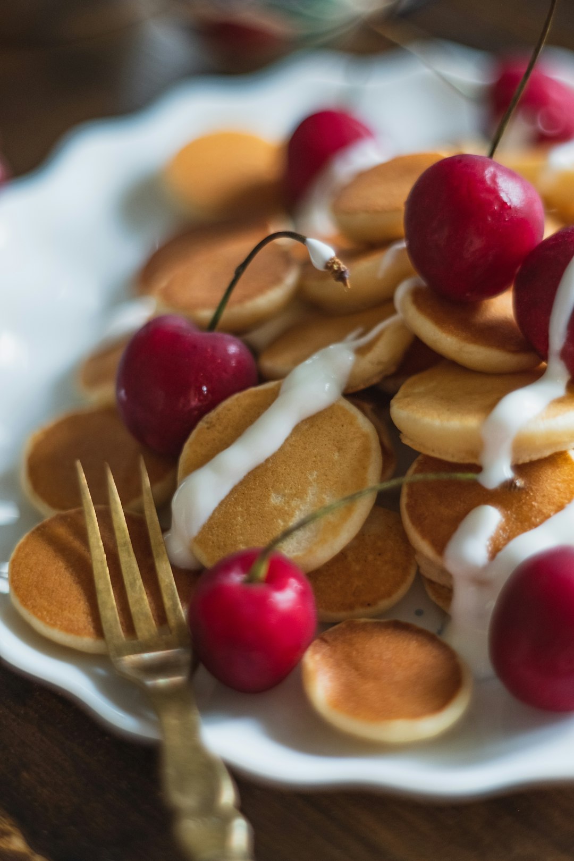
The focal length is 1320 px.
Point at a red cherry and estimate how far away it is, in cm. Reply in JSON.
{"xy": [472, 226], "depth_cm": 23.1}
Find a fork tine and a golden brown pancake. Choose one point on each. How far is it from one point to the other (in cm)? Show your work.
Fork tine: pixel (100, 569), depth ~ 22.6 cm
Golden brown pancake: pixel (287, 480), depth ~ 23.3 cm
Offset across the image ~ 3.6 cm
Depth offset = 23.3 - 22.6 = 0.7 cm
Distance = sqrt(offset across the image**2 + depth offset**2) = sqrt(3.6**2 + 0.7**2) = 3.7 cm
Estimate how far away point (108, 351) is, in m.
0.29
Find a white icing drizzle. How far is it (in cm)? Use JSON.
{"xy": [259, 442], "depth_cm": 23.5}
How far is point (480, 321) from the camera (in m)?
0.24
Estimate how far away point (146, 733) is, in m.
0.20
